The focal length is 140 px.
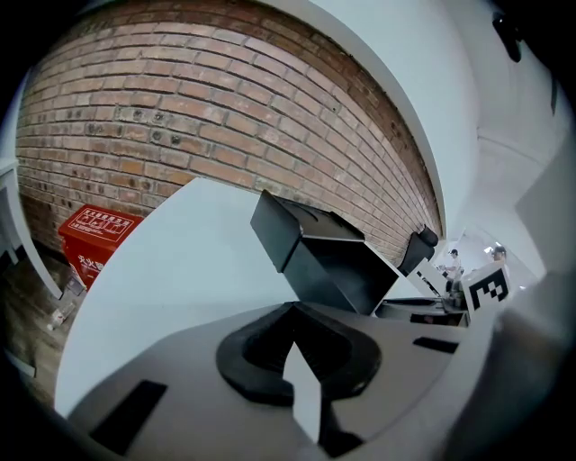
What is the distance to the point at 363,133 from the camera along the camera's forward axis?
490 mm

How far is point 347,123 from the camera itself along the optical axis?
45.1 centimetres

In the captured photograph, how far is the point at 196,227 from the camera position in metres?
0.199

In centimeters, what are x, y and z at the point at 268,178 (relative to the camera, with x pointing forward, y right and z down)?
(49.1, -7.9, -20.5)

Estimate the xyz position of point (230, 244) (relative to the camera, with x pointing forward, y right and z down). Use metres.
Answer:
(0.206, -0.094, 0.019)

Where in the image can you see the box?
[315, 253]

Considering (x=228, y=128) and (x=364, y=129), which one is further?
(x=364, y=129)

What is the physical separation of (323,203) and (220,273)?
22.44 inches

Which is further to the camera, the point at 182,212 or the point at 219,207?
the point at 219,207

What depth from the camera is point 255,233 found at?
261 millimetres

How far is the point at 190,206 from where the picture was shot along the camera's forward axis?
23.8cm

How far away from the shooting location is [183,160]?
355 millimetres

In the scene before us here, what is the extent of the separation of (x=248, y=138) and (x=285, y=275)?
451 mm

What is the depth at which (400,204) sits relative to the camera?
843 millimetres

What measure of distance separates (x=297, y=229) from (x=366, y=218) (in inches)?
31.01

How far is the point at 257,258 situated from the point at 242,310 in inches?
3.48

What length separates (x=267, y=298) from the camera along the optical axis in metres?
0.154

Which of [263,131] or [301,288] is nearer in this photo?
[301,288]
